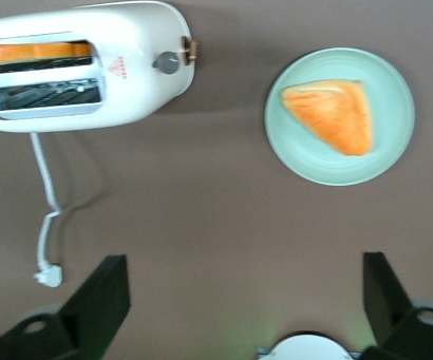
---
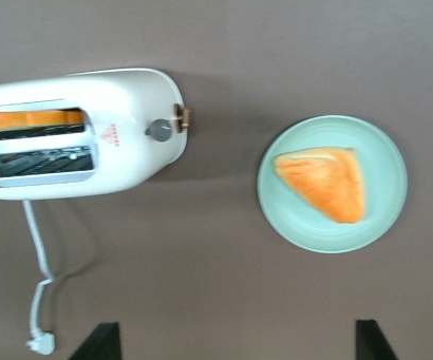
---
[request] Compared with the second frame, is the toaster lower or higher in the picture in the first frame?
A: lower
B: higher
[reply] B: higher
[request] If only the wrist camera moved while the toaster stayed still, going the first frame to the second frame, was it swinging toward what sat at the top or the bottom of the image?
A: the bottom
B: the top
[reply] B: the top
